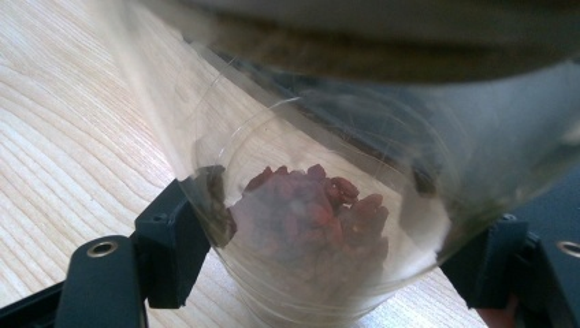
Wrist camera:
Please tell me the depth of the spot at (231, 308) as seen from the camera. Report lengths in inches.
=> 5 inches
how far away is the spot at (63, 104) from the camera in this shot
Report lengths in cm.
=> 21 centimeters
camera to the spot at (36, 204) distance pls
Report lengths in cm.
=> 16 centimeters
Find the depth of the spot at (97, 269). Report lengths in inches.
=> 2 inches
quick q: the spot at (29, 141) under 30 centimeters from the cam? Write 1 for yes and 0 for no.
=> 1
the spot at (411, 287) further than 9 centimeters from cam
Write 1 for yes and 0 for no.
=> 1
